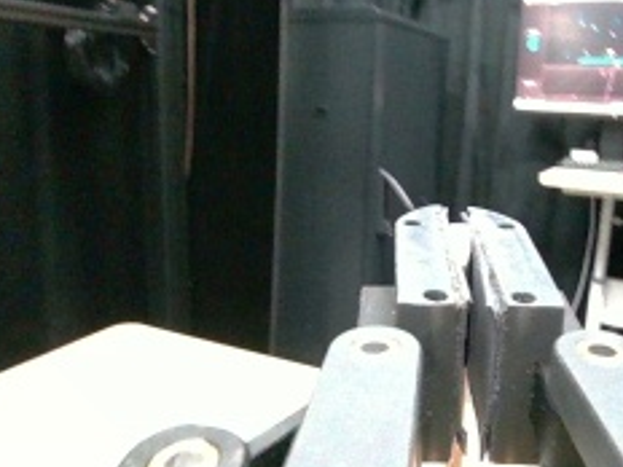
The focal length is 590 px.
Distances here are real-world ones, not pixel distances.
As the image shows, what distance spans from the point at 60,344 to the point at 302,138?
80.8cm

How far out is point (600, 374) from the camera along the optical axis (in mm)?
62

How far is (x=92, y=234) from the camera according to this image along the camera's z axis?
154.0cm

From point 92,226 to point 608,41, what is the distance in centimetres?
149.3

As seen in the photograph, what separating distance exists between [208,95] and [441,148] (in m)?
0.907

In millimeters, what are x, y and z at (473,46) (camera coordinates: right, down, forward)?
(586, -677, 2032)

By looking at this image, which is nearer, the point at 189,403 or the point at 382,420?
the point at 382,420

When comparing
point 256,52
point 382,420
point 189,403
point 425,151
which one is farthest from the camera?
point 425,151

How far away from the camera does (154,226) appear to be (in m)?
1.641

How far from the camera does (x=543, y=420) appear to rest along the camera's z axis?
0.236ft

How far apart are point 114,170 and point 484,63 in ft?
4.202

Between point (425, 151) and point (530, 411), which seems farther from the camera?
point (425, 151)

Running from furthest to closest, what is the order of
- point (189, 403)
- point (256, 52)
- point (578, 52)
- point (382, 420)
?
point (578, 52) > point (256, 52) > point (189, 403) > point (382, 420)

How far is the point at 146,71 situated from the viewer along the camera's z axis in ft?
5.141

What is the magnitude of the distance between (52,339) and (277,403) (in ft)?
3.517

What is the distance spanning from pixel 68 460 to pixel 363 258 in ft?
4.011

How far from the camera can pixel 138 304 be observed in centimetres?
168.4

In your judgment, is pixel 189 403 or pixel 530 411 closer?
pixel 530 411

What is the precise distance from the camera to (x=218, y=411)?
1.874 ft

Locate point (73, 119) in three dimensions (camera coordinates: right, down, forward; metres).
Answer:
(-0.548, -0.269, 1.461)

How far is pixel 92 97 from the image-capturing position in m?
1.492

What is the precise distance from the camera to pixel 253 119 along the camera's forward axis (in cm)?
156.2

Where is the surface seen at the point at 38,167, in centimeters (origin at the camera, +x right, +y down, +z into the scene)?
(-59.8, -14.8, 140.5)
